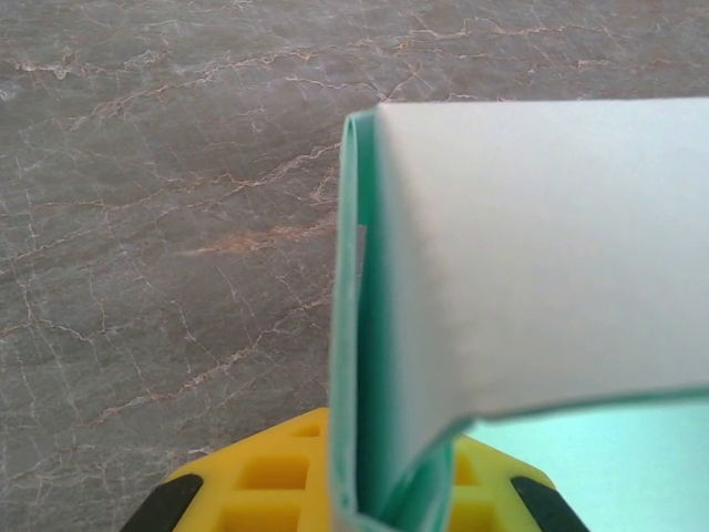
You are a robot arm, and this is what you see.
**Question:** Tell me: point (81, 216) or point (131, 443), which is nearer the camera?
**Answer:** point (131, 443)

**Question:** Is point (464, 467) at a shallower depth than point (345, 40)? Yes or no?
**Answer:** Yes.

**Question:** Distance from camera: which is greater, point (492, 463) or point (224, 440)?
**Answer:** point (224, 440)

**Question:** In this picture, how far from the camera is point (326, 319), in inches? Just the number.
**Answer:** 7

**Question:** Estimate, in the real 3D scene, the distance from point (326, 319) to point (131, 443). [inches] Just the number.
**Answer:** 3

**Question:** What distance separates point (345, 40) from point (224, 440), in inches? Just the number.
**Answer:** 9

